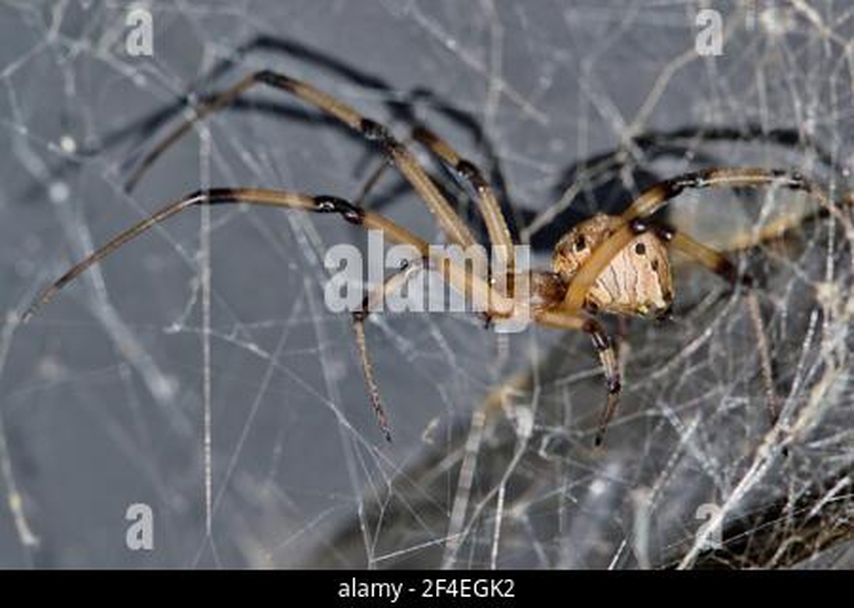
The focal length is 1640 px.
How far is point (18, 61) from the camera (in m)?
0.093
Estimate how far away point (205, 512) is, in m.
0.090
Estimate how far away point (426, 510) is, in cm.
7.9
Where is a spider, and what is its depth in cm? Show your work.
Pixel: (553, 293)
Edge pixels: (131, 185), (837, 213)
Size in pixels = sqrt((837 - 131)^2 + (213 - 185)^2) = 707 px
Real size: about 3.3 cm
Depth = focal length * real size / size in pixels = 1640 * 3.3 / 707 = 7.7 cm
